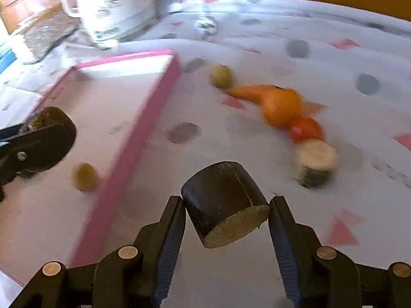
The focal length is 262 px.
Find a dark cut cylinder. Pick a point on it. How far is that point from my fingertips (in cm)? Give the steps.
Where the fingertips would meet: at (228, 204), depth ~ 12.9 cm
Dark cut cylinder: at (226, 204), depth ~ 10.2 cm
Forward = object depth - fingertip depth = 10.2 - 12.9 = -2.7 cm
Right of the fingertips ~ -0.1 cm
Down from the fingertips ~ -0.8 cm
Distance = sqrt(forward**2 + right**2 + down**2) = sqrt((-2.7)**2 + (-0.1)**2 + (-0.8)**2) = 2.8 cm
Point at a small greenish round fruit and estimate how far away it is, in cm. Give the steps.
Position in the image: (221, 75)
Opposite edges: (217, 64), (227, 90)
Span in the image = sqrt((227 - 217)**2 + (90 - 64)**2) = 28 px
Real span ~ 3.1 cm
Distance from the camera = focal length * real span / span in the image = 262 * 3.1 / 28 = 29.0 cm
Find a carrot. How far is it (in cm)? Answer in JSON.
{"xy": [249, 91], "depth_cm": 26.8}
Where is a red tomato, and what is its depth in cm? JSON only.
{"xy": [305, 129], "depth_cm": 21.1}
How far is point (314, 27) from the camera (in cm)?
36.7
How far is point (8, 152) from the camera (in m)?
0.10
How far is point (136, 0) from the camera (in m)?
0.42
